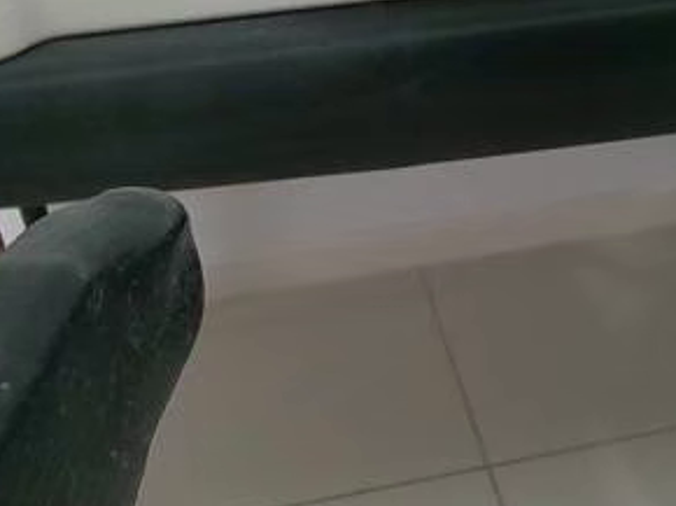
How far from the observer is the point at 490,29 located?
306mm

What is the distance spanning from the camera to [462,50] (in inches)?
12.08

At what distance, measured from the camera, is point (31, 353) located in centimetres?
6.8

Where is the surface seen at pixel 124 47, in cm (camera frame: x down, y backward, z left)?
(-6.7, -31.1, 6.9)

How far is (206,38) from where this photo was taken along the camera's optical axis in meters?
0.31

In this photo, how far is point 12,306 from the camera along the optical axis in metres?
0.07

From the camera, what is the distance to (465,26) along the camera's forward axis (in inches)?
12.06

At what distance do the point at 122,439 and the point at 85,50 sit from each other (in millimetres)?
252

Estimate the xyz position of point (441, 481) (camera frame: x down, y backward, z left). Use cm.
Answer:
(23.7, -102.1, -11.1)

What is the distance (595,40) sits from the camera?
1.025 feet

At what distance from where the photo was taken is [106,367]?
7.8 cm

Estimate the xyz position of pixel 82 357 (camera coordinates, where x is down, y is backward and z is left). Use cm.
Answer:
(0.7, -7.3, 1.8)

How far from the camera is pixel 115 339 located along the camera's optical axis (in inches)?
3.12
